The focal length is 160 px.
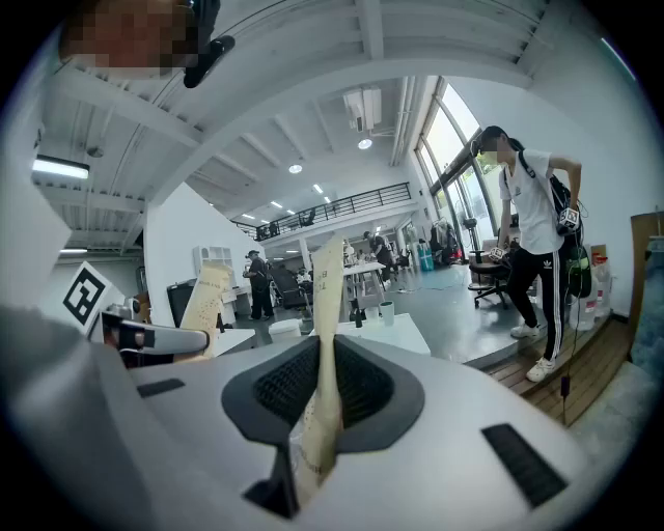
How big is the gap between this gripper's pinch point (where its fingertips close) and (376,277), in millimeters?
1598

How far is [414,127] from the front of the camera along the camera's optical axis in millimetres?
3521

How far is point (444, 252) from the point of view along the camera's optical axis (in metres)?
4.045

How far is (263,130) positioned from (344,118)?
2927 millimetres

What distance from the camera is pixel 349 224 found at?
6436 mm

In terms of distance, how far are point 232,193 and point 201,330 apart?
967.7 centimetres

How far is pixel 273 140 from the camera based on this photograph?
4.972 metres

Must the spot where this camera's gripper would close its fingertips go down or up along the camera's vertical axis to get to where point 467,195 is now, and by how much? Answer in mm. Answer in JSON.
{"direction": "up", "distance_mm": 1643}

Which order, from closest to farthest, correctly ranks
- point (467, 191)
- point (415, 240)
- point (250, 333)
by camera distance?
1. point (250, 333)
2. point (467, 191)
3. point (415, 240)

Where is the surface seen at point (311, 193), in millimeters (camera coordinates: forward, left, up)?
(7885, 1040, 3597)

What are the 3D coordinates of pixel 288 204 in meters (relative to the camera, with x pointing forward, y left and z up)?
(8.393, 2.391, 3.185)

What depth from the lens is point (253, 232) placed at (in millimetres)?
7908

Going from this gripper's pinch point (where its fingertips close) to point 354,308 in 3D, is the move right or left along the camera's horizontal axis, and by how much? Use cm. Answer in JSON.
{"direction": "right", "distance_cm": 13.9}

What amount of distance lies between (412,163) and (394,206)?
1792 mm

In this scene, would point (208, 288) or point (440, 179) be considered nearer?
point (208, 288)

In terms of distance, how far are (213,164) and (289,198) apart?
4112 millimetres

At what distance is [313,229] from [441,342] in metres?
6.330

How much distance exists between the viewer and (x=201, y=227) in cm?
317.4

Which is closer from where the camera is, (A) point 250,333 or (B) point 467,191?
(A) point 250,333

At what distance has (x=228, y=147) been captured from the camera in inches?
179.58

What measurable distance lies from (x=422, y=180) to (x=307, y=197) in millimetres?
5638

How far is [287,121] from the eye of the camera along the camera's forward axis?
4.241 metres

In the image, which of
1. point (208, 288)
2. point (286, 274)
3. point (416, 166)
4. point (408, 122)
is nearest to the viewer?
point (208, 288)

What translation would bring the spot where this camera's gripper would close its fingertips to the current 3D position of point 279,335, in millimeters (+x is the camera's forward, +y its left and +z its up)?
(1147, 443, -592)

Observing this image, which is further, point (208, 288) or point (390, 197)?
point (390, 197)

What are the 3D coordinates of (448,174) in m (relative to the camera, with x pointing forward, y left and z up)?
(3.276, -3.106, 2.298)

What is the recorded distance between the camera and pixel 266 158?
5.773 metres
